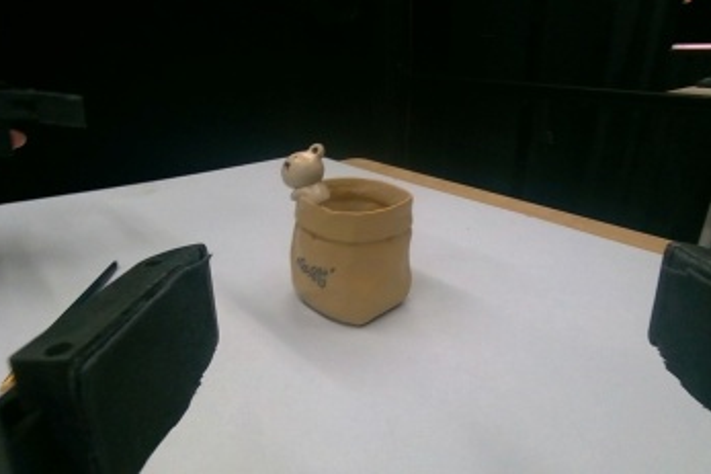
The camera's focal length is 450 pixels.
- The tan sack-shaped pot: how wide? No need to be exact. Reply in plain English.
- I'd estimate 3 inches.
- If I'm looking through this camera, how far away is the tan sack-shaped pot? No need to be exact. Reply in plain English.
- It's roughly 10 inches from the lens.
